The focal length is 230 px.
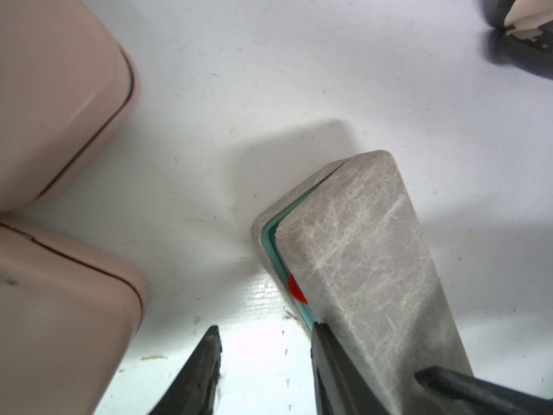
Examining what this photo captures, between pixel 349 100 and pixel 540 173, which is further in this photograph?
pixel 540 173

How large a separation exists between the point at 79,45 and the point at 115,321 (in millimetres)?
86

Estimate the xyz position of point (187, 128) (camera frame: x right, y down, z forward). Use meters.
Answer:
(-0.040, -0.034, 0.104)

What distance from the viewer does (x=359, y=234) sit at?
0.10 metres

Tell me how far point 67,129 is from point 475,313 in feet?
0.90

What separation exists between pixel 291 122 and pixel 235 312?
0.322 ft

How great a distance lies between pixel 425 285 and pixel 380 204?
0.170ft

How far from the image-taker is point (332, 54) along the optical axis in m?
0.12

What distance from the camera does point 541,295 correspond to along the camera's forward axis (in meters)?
0.22

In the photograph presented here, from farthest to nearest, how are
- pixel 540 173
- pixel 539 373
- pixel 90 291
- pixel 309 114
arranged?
pixel 539 373
pixel 540 173
pixel 309 114
pixel 90 291

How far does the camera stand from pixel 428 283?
124mm

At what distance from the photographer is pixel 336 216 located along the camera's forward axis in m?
0.09

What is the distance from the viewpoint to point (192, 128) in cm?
10.5

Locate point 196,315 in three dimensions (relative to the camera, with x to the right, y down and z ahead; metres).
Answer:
(-0.040, 0.051, 0.116)

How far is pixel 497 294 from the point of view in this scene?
0.648 feet

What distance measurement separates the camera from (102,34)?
0.233ft

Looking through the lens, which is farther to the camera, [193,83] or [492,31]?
[492,31]
